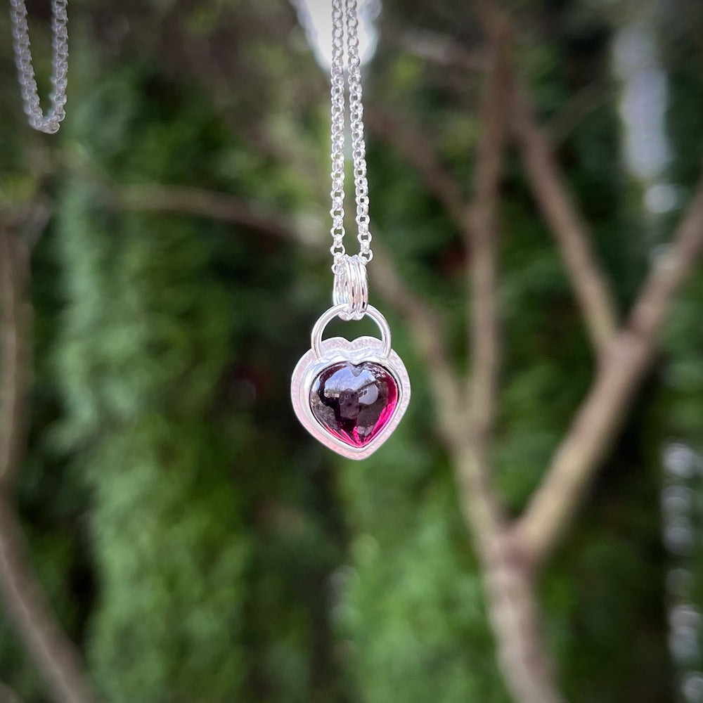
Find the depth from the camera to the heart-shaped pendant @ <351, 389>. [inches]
4.3 inches.

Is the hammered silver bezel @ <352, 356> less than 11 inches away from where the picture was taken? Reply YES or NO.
YES.

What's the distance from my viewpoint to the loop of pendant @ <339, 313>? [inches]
4.3 inches.

